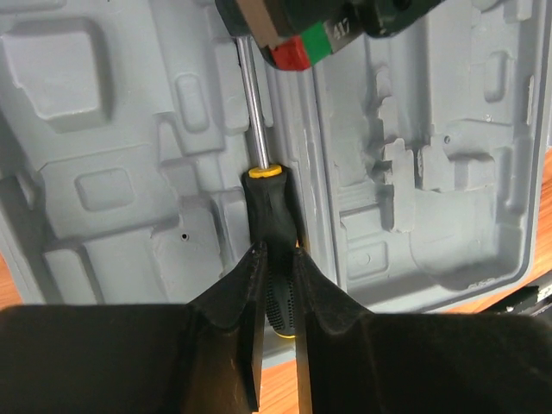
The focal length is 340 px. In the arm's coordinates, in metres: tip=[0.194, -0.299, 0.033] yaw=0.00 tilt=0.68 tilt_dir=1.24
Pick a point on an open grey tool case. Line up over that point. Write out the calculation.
Open grey tool case: pixel (103, 172)
Going straight down, the gripper lands at: (279, 251)
Error right in the picture ≈ -0.072 m
Error up in the picture ≈ 0.035 m
Picture right, in the arm's axes = (cos(yaw), sin(yaw)) = (cos(0.00), sin(0.00)) = (1.000, 0.000)
Picture up, in the arm's axes = (-sin(yaw), cos(yaw)) = (0.000, 1.000)
Move = error right × picture right + error up × picture up = -0.072 × (1.000, 0.000) + 0.035 × (0.000, 1.000) = (-0.072, 0.035) m
Target = tip + move = (0.194, -0.299) + (-0.072, 0.035) = (0.122, -0.264) m
Length of the move = √((-0.072)² + 0.035²) = 0.080 m
Already lined up (within 0.02 m)? 0.080 ≥ 0.02, so no
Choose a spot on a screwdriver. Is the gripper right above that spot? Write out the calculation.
Screwdriver: pixel (270, 221)
Going straight down, the gripper lands at: (279, 251)
Error right in the picture ≈ -0.005 m
Error up in the picture ≈ 0.016 m
Picture right, in the arm's axes = (cos(yaw), sin(yaw)) = (cos(0.00), sin(0.00)) = (1.000, 0.000)
Picture up, in the arm's axes = (-sin(yaw), cos(yaw)) = (0.000, 1.000)
Move = error right × picture right + error up × picture up = -0.005 × (1.000, 0.000) + 0.016 × (0.000, 1.000) = (-0.005, 0.016) m
Target = tip + move = (0.194, -0.299) + (-0.005, 0.016) = (0.189, -0.283) m
Length of the move = √((-0.005)² + 0.016²) = 0.017 m
Lined up (within 0.02 m)? 0.017 < 0.02, so yes
